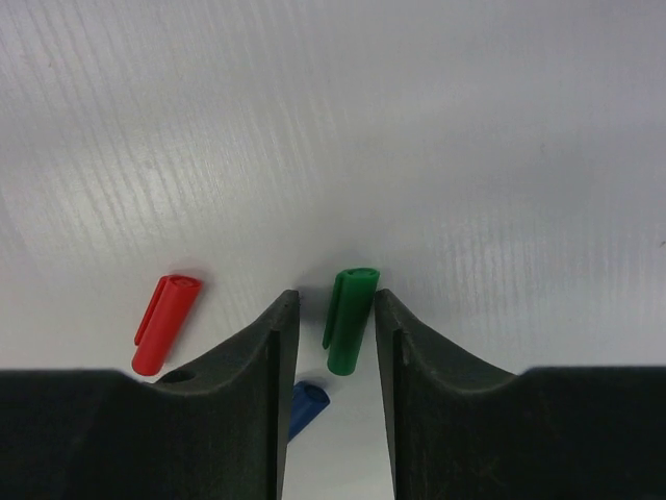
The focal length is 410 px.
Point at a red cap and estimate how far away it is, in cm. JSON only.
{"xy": [177, 292], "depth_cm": 14.0}
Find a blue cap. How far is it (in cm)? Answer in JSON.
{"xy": [310, 400], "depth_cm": 15.7}
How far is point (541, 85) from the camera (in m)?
0.131
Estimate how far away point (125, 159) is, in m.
0.134
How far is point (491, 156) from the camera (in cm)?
13.8
